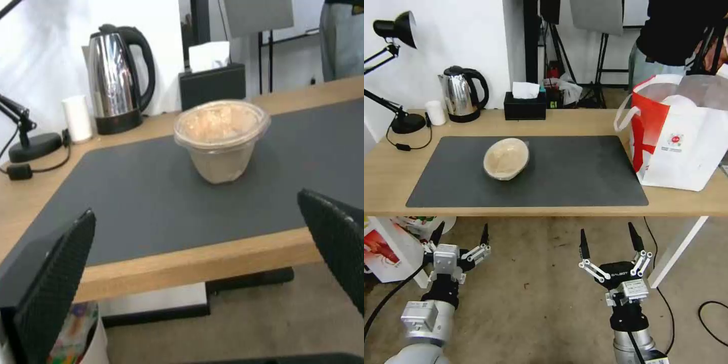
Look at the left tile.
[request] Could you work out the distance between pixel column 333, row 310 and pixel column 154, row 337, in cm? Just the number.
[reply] 86.6
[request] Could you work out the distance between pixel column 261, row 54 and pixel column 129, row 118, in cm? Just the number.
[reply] 220.4
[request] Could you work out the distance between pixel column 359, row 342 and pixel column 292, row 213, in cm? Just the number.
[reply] 111.6
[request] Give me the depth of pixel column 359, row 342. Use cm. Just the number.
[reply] 106.7
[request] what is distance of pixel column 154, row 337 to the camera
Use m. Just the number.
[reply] 1.185
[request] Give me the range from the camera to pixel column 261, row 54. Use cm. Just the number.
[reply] 253.9
